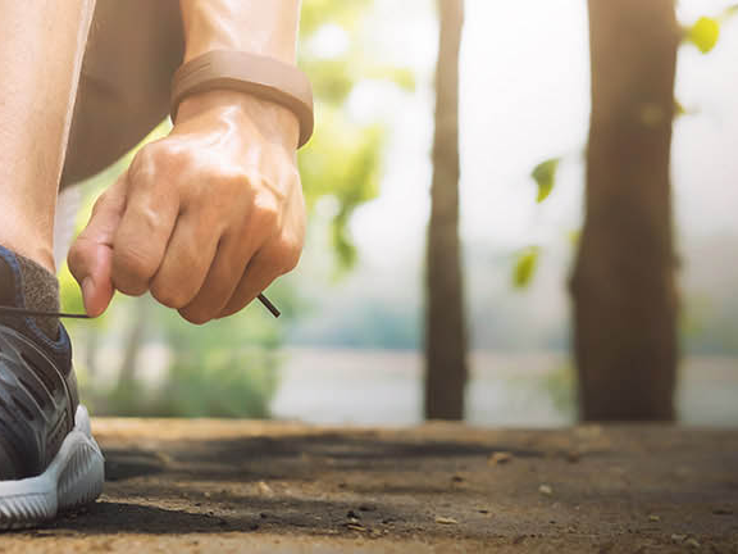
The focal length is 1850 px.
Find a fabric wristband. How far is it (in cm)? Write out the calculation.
Pixel: (247, 81)
Edges: (177, 69), (313, 98)
Apparent size = √((313 − 177)² + (98 − 69)²) = 139 px
Physical size ≈ 6.9 cm
Depth = focal length × physical size / apparent size = 1850 × 6.9 / 139 = 91.8 cm
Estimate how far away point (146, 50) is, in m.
1.167
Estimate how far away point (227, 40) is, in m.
0.927
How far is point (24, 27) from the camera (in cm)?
89.5
